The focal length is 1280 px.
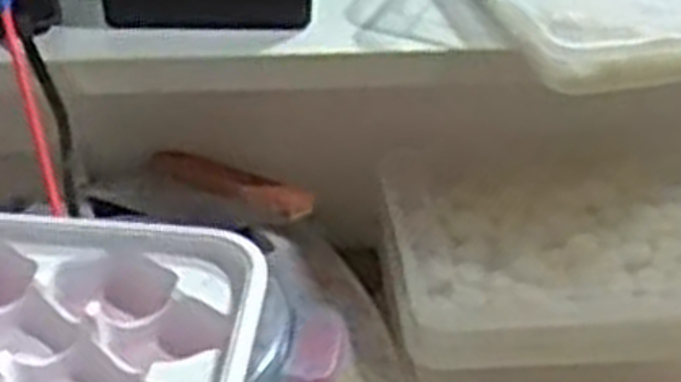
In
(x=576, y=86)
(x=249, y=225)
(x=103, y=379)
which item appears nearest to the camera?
(x=103, y=379)

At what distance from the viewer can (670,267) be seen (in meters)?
0.941

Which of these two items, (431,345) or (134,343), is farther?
(431,345)

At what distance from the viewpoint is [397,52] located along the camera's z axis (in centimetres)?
88.0

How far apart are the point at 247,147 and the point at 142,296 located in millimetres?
413

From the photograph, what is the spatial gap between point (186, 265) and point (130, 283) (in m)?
0.031

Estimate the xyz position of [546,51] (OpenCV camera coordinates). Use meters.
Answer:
(0.136, -0.092, 0.839)

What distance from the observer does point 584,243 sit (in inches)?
37.78

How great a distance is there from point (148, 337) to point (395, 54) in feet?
1.138

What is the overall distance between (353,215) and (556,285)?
218 millimetres

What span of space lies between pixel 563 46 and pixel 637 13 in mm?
81

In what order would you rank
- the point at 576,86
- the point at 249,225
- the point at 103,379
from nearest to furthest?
1. the point at 103,379
2. the point at 576,86
3. the point at 249,225

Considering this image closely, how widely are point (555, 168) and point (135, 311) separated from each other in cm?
45.8

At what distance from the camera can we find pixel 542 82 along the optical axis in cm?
87.6

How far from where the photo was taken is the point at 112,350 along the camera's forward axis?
0.600 metres

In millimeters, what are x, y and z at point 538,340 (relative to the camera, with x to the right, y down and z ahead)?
(140, 105, 902)

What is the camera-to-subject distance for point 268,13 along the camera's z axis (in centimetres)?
90.0

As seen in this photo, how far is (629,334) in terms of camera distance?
0.904m

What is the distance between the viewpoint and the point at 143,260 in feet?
2.055

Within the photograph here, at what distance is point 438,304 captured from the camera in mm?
910

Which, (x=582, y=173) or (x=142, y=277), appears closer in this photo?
(x=142, y=277)

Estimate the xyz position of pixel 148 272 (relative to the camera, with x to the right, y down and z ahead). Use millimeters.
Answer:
(-93, 40, 623)

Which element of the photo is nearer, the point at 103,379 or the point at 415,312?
the point at 103,379
